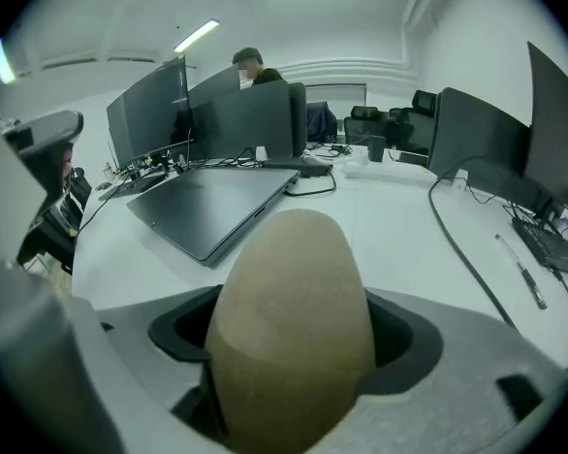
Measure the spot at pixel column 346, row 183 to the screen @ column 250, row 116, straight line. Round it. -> About 15 inches
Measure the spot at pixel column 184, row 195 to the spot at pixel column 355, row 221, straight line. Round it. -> About 12 inches
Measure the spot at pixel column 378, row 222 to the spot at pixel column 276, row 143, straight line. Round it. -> About 16 inches
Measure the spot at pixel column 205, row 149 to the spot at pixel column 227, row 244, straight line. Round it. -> About 25 inches
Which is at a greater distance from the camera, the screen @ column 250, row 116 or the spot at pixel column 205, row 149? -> The spot at pixel column 205, row 149
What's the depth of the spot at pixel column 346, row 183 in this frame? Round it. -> About 12 inches
